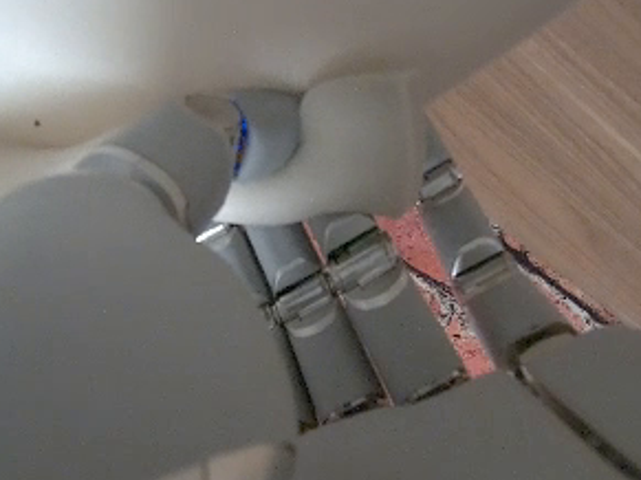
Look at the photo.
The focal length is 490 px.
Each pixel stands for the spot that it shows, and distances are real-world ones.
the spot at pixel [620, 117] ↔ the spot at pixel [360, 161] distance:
0.244 m
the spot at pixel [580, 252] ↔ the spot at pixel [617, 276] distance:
0.039 m
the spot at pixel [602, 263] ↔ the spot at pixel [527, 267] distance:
0.079 m
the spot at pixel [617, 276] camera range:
0.446 m
